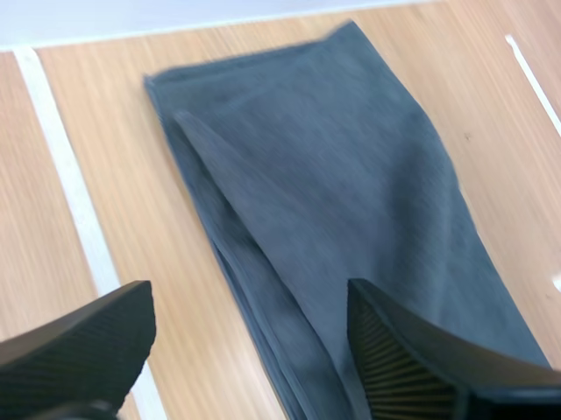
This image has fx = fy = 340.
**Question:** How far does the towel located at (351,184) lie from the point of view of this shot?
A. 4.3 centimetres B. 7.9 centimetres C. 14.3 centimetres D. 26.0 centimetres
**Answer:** D.

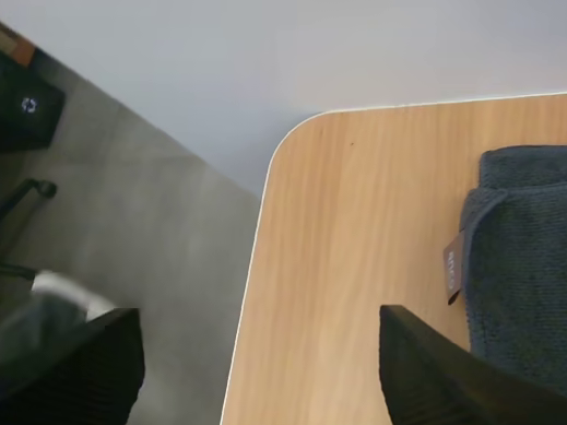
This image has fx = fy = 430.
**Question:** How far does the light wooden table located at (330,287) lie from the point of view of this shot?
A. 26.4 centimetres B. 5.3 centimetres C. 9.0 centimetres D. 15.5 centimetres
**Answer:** A.

